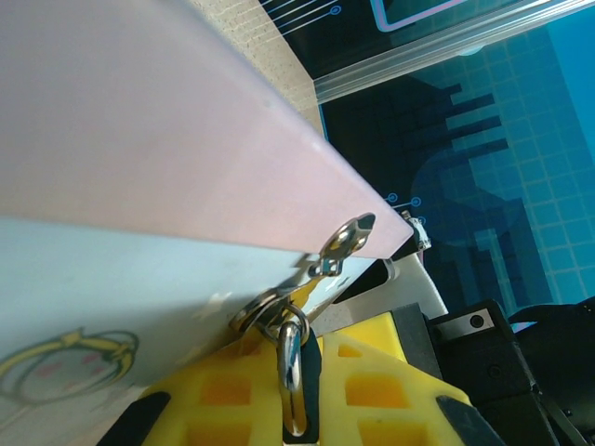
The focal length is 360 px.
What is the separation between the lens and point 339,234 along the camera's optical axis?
0.260 ft

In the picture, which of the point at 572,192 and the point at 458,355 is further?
the point at 572,192

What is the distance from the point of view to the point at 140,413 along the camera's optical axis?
0.057 metres

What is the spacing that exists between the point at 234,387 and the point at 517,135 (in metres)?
0.698

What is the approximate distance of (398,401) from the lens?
6.5 centimetres

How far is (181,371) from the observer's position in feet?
0.248

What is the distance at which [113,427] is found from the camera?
5.4 centimetres

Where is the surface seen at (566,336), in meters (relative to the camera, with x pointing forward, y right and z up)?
(0.188, 0.141, -0.060)

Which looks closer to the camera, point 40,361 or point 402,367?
point 40,361

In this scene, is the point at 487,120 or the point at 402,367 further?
the point at 487,120

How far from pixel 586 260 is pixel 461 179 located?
0.224 m

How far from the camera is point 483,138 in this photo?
25.02 inches

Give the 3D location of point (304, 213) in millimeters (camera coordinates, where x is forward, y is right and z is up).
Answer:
(63, 1, 2)

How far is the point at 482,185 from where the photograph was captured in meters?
0.627

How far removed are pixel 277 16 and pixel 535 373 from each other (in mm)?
560

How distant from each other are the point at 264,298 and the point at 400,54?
717mm

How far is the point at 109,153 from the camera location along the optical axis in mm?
34

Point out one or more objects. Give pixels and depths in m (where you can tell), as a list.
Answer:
- small ring (263,315)
- key (291,376): 0.064 m
